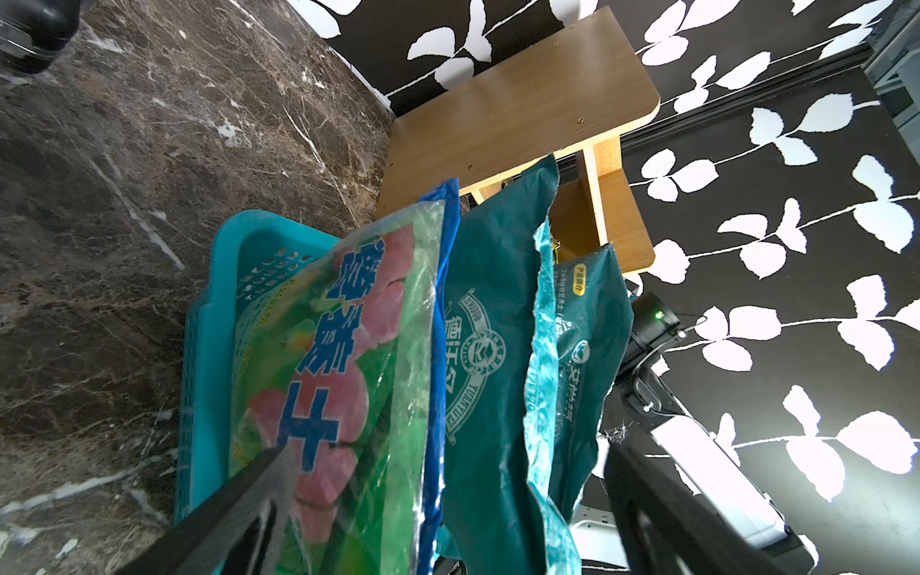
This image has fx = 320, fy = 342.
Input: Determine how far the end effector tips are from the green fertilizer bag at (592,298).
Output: ~189 millimetres
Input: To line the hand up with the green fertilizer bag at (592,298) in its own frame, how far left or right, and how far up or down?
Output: right by 108 millimetres / down by 35 millimetres
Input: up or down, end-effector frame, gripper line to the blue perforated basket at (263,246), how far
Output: up by 9 millimetres
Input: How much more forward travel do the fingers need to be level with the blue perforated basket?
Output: ~140 millimetres
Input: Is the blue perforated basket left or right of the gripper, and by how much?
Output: left by 126 millimetres
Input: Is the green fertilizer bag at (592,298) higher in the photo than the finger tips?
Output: yes
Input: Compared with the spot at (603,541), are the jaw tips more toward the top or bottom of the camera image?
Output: top
